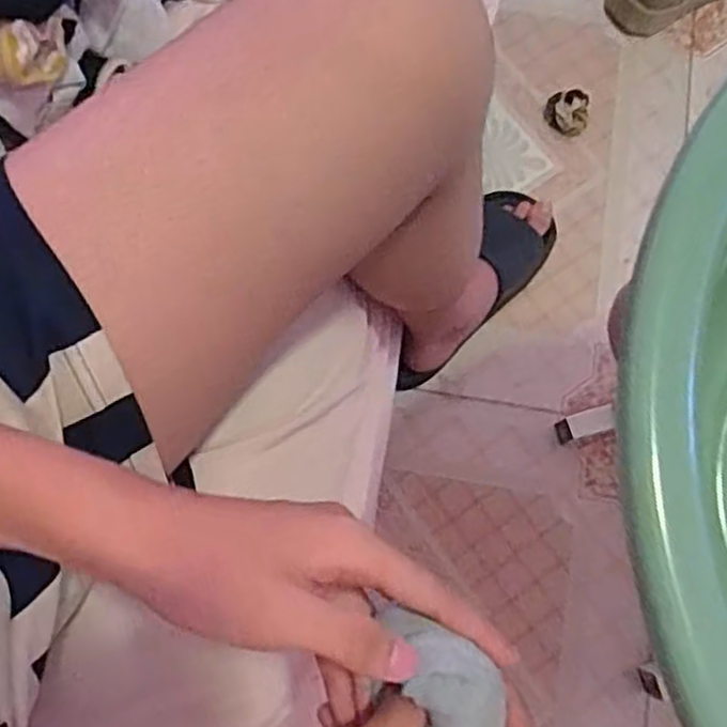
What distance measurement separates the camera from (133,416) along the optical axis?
35.1 centimetres

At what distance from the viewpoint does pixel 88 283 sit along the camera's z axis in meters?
0.32

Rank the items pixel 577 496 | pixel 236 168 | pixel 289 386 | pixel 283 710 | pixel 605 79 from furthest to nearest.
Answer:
1. pixel 605 79
2. pixel 577 496
3. pixel 289 386
4. pixel 283 710
5. pixel 236 168

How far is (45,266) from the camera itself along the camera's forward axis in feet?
1.04

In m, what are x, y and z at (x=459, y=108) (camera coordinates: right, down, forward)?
(0.046, -0.122, 0.357)

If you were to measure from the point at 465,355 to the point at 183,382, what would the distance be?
0.54 m

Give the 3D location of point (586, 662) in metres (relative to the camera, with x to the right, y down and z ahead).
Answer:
(0.231, 0.309, 0.773)

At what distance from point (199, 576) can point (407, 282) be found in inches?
11.56

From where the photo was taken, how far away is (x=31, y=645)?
357 mm

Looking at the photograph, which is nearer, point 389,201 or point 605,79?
point 389,201

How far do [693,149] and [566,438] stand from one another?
1.914 ft

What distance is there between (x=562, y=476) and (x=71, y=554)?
2.070 feet

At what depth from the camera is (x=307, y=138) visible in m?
0.32

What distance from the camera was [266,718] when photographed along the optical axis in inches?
16.81

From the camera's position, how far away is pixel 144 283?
32.2cm

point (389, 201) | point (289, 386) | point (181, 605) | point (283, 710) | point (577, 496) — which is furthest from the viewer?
point (577, 496)

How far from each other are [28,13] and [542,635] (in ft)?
2.32

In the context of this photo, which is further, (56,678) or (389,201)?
(56,678)

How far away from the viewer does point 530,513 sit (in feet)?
2.64

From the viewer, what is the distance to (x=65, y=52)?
466 mm

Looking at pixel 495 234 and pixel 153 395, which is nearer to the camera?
pixel 153 395

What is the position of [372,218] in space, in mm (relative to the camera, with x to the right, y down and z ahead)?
(5, -73, 376)

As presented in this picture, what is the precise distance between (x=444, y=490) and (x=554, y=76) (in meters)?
0.54
